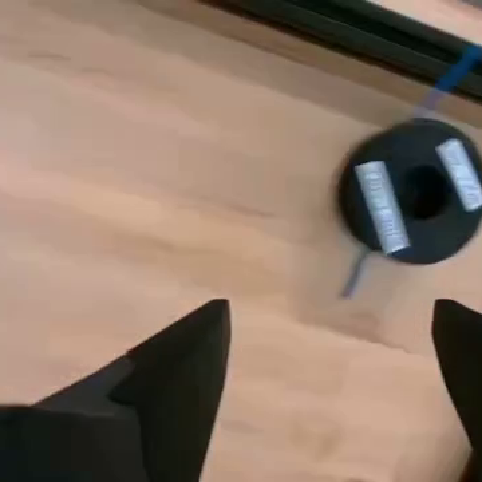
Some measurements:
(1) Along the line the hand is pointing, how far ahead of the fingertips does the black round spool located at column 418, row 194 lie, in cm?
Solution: 10.0 centimeters
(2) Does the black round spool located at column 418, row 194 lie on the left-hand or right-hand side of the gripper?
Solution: right
